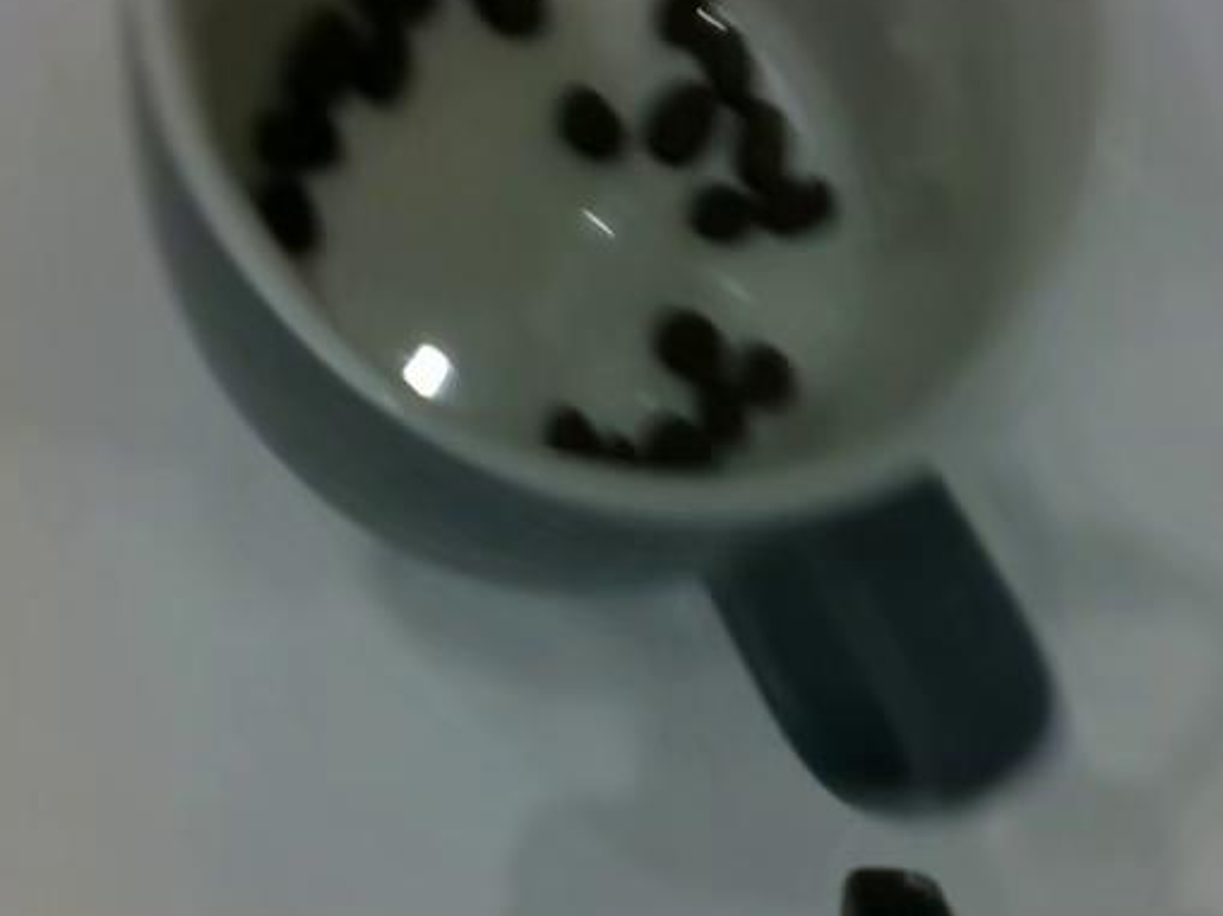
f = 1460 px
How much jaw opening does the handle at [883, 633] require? 3.9 centimeters
